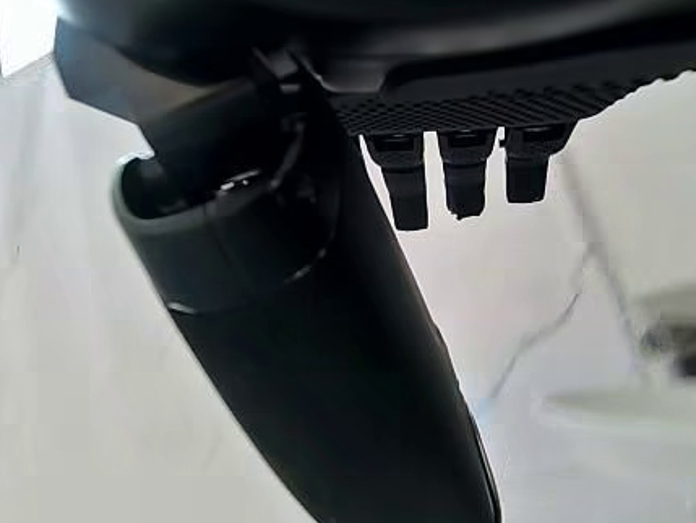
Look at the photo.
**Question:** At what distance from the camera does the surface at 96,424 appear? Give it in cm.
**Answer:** 78.9

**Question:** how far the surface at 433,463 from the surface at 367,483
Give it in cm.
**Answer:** 1.1

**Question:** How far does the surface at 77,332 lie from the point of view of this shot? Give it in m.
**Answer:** 0.826

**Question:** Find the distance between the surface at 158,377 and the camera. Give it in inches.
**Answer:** 29.5

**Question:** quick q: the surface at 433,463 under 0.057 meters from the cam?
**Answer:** no

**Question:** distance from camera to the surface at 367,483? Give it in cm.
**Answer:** 7.6

